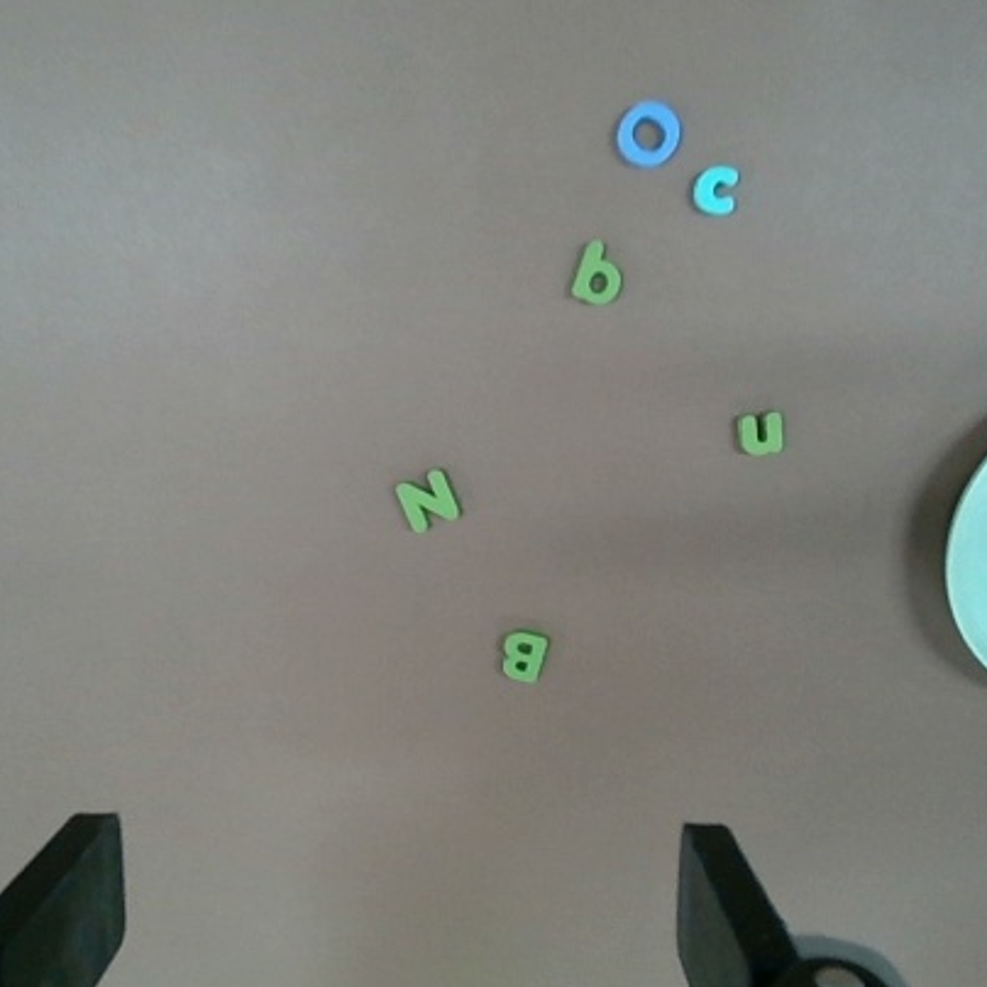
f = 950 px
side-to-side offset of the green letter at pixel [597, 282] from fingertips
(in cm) 8.7cm right
